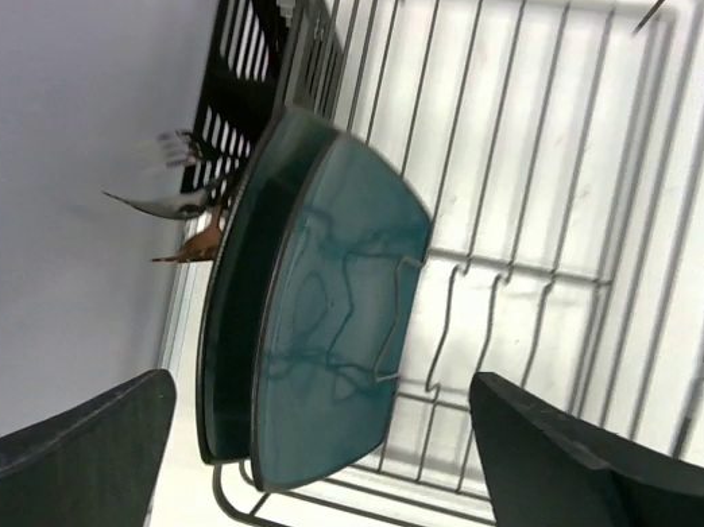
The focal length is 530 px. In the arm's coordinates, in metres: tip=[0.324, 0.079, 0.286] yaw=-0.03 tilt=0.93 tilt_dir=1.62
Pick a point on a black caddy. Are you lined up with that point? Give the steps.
Black caddy: pixel (240, 70)
Spot straight below the gripper: (361, 361)
Offset right in the image ~ -0.071 m
Offset up in the image ~ 0.171 m
Image right, in the arm's axes = (cos(yaw), sin(yaw)) = (cos(-0.03), sin(-0.03)) = (1.000, -0.030)
Image up, in the arm's axes = (-sin(yaw), cos(yaw)) = (0.030, 1.000)
Move = offset right * image right + offset up * image up = -0.071 * (1.000, -0.030) + 0.171 * (0.030, 1.000) = (-0.066, 0.173) m
New position = tip + move = (0.324, 0.079) + (-0.066, 0.173) = (0.258, 0.252) m
Distance to move = sqrt((-0.066)**2 + 0.173**2) = 0.185 m
Lined up (within 0.02 m)? 0.185 >= 0.02, so no
